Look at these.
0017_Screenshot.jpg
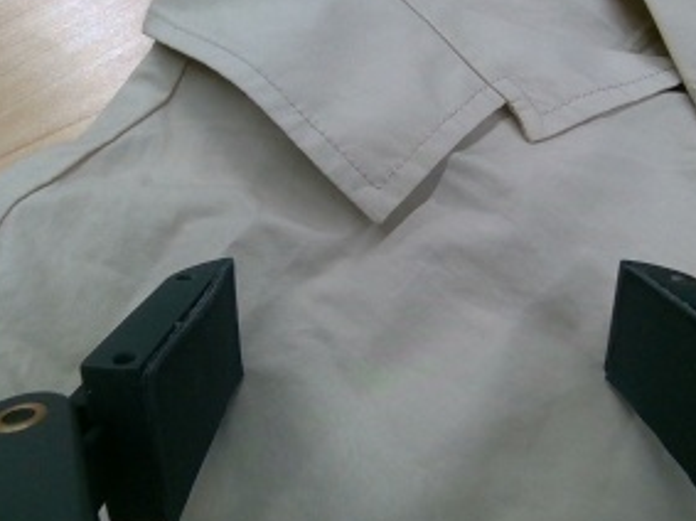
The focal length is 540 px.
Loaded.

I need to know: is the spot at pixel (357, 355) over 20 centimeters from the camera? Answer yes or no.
no
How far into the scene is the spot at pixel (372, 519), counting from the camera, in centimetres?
8.7
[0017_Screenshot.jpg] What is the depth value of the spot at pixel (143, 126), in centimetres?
13.4
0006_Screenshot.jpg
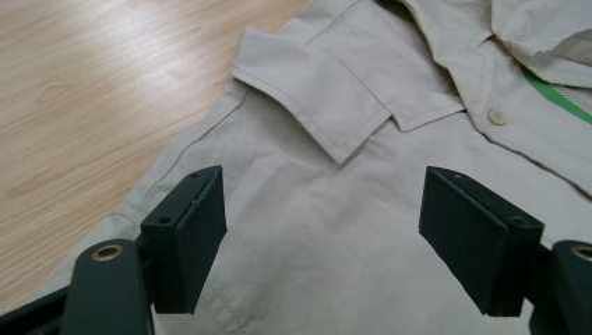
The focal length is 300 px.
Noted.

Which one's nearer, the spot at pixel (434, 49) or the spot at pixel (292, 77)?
spot at pixel (292, 77)
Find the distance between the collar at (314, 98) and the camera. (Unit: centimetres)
15.4
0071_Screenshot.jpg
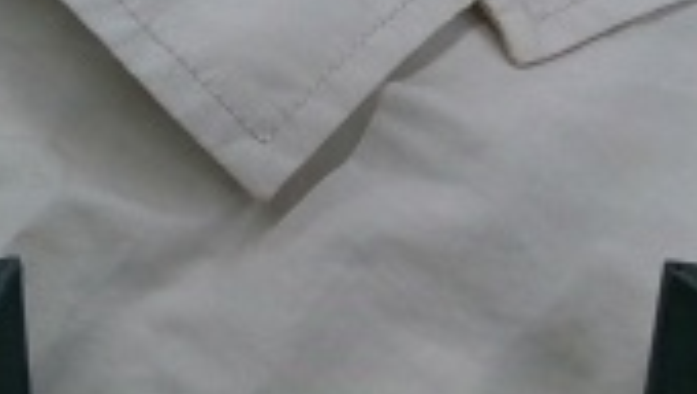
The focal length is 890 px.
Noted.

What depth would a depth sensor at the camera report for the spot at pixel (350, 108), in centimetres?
11.2
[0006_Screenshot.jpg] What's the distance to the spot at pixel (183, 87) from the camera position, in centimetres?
18.4
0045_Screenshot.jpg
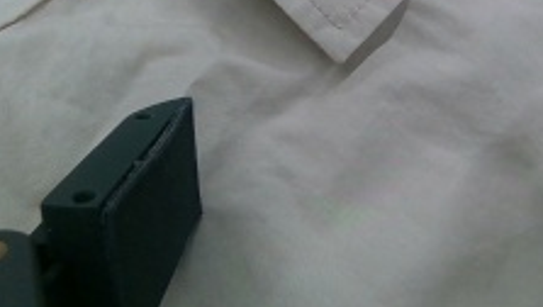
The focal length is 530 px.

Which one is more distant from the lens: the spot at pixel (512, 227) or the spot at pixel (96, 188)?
spot at pixel (512, 227)
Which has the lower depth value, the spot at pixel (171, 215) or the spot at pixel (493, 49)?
spot at pixel (171, 215)
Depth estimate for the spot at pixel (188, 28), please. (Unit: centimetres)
12.0
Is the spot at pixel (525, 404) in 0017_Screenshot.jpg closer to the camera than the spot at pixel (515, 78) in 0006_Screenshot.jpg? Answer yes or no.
yes
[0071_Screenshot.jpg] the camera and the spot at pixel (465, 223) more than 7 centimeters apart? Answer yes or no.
yes
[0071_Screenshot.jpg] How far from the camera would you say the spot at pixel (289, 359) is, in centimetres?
10.3
